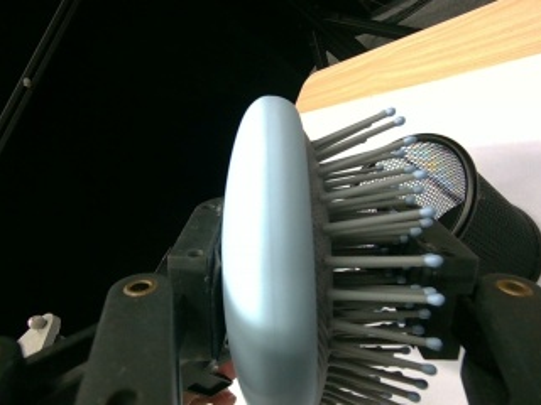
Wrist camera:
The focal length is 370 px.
Prompt: bristles visible? (yes/no)
Response: Yes

Prompt: Of the surface at <465, 223> and the surface at <394, 83>, which is a longer way from the camera?
Response: The surface at <394, 83>

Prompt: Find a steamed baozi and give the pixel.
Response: Steamed baozi not found

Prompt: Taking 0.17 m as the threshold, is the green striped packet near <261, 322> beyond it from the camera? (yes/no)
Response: Not in frame

